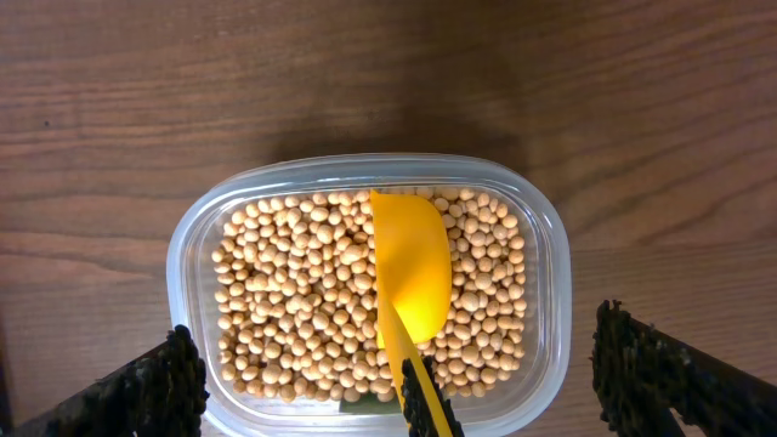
Input: What forward advance puts the fingertips level with the yellow scoop, in cm?
Output: 6.1 centimetres.
Input: Before approaching the yellow scoop, how far must I move horizontally and vertically to be lined up, in cm?
Output: 1.0 centimetres right, 0.2 centimetres up.
